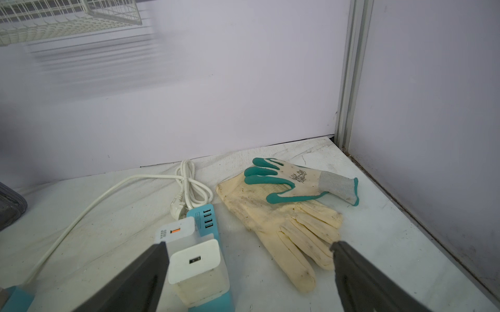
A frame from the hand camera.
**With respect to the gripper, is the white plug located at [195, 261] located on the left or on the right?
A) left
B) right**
A

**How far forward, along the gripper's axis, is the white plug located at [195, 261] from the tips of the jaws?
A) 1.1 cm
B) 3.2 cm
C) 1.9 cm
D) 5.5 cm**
D

